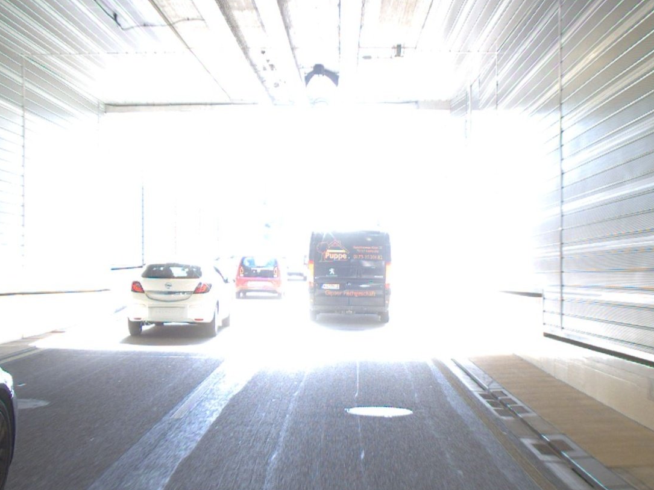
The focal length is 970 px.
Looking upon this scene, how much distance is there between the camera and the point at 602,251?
10385 millimetres

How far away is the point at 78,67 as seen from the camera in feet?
61.5

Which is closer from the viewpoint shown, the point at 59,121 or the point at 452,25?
the point at 452,25

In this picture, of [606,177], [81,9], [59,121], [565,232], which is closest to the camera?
[606,177]

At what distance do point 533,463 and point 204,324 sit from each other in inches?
449

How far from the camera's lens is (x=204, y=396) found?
10.8 meters

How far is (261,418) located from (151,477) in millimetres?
2543

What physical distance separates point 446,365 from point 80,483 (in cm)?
834

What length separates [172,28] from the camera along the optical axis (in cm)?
1552

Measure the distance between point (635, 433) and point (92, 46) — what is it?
1162 centimetres

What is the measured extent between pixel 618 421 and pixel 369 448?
2731 millimetres

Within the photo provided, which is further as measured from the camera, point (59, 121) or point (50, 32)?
point (59, 121)

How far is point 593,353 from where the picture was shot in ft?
35.4

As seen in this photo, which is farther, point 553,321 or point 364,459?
point 553,321

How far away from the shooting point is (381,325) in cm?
2259

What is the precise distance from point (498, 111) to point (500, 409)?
8.26 metres

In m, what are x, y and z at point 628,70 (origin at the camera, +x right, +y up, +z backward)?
(2.95, 1.63, -9.46)

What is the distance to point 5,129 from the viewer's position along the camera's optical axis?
16482 mm

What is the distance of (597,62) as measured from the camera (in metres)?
10.6

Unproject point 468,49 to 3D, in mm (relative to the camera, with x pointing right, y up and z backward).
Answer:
(2457, 3245, -16902)

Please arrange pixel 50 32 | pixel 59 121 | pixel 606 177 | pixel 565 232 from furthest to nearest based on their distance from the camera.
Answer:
pixel 59 121
pixel 50 32
pixel 565 232
pixel 606 177

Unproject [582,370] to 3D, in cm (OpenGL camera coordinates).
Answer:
(298, -140, -1126)

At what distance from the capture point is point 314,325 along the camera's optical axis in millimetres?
21993
